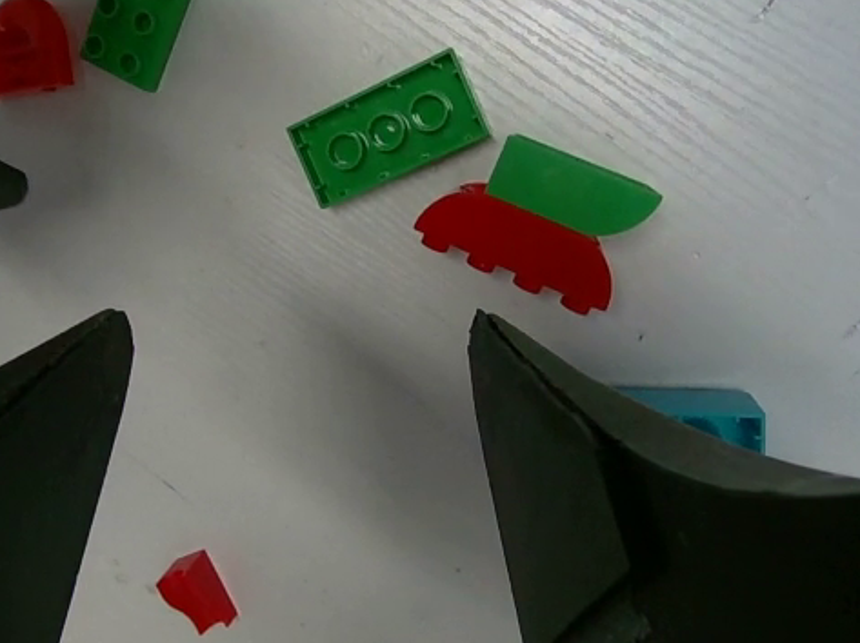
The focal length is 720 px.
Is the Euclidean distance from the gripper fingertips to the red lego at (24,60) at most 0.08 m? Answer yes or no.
no
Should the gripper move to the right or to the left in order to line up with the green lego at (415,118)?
right
